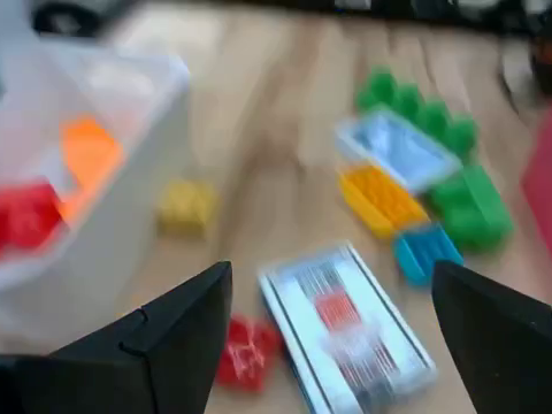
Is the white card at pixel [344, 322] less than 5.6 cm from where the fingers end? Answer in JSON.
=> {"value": false}
